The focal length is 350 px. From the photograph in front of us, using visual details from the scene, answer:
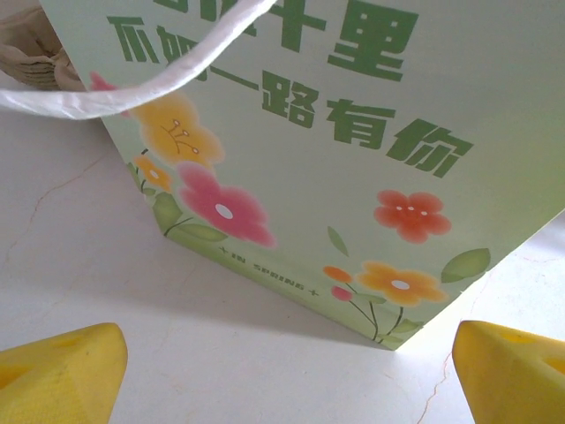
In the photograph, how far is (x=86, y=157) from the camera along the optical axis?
1.156 ft

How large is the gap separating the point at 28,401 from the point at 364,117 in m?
0.10

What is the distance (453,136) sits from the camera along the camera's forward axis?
96 millimetres

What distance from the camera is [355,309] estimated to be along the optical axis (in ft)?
0.73

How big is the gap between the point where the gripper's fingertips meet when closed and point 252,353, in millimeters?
168

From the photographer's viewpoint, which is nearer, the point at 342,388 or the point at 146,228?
the point at 342,388

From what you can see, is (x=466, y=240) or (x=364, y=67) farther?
(x=466, y=240)

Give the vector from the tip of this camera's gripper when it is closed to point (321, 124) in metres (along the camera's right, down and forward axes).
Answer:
(0.011, -0.063, 0.020)

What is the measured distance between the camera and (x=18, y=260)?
0.28 metres

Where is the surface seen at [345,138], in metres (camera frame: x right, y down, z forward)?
(0.020, -0.024, 0.114)

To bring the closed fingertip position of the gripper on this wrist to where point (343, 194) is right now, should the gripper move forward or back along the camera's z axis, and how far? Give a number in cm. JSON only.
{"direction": "forward", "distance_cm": 4.4}

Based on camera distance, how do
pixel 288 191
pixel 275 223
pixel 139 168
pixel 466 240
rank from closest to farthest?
1. pixel 466 240
2. pixel 288 191
3. pixel 275 223
4. pixel 139 168

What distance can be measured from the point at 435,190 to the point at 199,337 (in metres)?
0.20

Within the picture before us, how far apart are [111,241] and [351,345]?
21.4cm

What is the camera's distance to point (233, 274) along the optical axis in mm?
281

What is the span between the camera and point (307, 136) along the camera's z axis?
4.76 inches

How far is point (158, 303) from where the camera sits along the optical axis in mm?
266

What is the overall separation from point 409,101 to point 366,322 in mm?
175

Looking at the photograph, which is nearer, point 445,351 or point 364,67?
point 364,67

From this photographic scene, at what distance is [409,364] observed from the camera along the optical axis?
24.4 centimetres

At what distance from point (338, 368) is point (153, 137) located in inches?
7.59

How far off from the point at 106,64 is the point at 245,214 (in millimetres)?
94

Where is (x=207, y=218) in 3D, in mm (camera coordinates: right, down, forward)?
(-47, 4, 218)

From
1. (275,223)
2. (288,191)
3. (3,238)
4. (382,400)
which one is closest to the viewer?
(288,191)

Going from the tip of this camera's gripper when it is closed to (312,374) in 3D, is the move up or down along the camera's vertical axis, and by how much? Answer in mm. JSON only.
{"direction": "down", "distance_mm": 78}

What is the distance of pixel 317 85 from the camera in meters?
0.10

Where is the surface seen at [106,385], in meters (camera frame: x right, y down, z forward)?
(-0.044, 0.043, 0.086)
